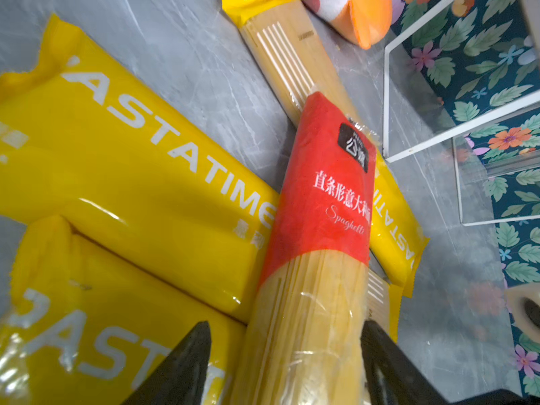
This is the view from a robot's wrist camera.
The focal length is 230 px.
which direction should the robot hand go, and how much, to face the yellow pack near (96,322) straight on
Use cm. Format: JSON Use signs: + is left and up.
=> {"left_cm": 7.1, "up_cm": 1.3}
